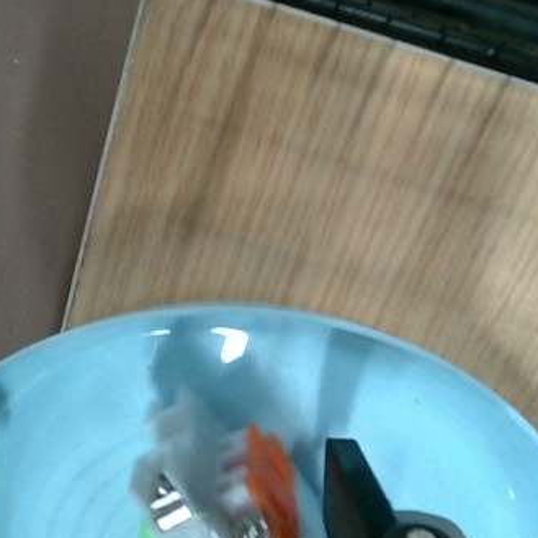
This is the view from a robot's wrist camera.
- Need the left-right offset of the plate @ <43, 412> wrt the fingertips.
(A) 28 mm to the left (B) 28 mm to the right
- (A)
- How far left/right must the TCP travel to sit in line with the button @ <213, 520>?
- 15 mm to the right.
